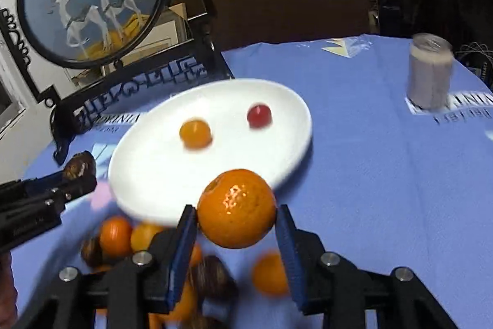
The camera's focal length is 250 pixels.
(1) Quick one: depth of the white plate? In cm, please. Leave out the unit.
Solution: 30.4
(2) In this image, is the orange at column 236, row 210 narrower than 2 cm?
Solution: no
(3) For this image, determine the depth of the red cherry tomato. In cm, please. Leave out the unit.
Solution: 31.0
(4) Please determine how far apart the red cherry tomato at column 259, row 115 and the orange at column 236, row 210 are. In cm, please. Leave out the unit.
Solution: 21.4
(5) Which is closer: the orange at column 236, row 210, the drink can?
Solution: orange
